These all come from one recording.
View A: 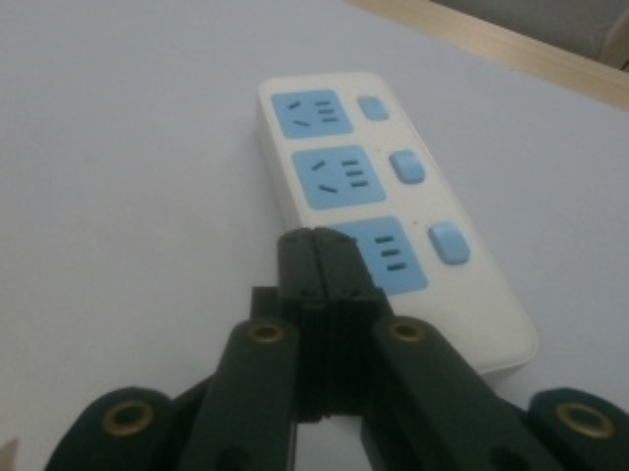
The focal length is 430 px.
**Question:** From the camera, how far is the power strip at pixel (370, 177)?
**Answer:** The power strip at pixel (370, 177) has a depth from the camera of 18.9 cm.

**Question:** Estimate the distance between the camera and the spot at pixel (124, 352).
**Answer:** The z-distance from the camera to the spot at pixel (124, 352) is 16.0 cm.

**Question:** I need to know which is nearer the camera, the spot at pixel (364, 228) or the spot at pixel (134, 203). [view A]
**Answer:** Between the spot at pixel (364, 228) and the spot at pixel (134, 203), the one that comes first in depth is the spot at pixel (364, 228).

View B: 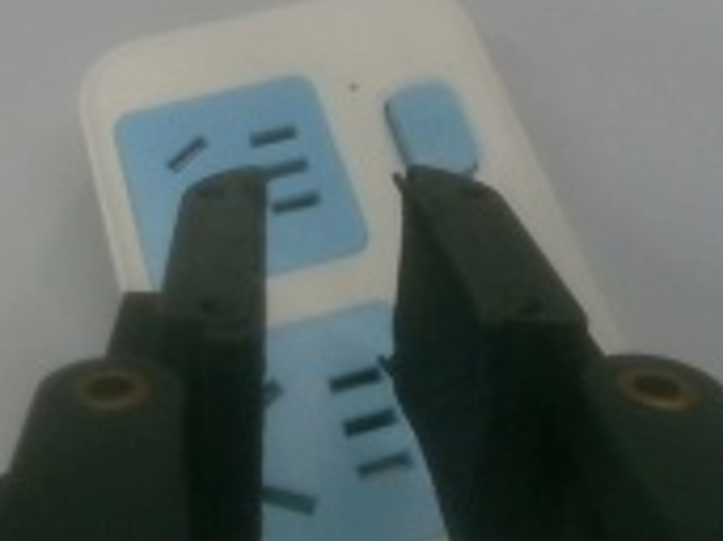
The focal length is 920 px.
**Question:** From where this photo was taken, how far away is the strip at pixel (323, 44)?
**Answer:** In camera coordinates, the strip at pixel (323, 44) has a depth of 16.0 cm.

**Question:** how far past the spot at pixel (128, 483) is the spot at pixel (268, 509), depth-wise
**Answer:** Behind the spot at pixel (128, 483), at a greater camera distance, sits the spot at pixel (268, 509), by 6.8 cm.

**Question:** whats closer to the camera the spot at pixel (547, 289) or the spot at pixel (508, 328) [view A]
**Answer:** Looking at the spot at pixel (547, 289) and the spot at pixel (508, 328), the camera sits closer to the spot at pixel (508, 328).

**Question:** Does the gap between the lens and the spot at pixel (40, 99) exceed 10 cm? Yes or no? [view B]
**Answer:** yes

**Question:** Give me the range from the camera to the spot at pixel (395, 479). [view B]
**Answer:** The spot at pixel (395, 479) lies at roughly 13.3 cm from the camera.

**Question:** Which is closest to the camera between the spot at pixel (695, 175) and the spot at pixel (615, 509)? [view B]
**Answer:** In the comparison between the spot at pixel (695, 175) and the spot at pixel (615, 509), the closer to the camera is the spot at pixel (615, 509).

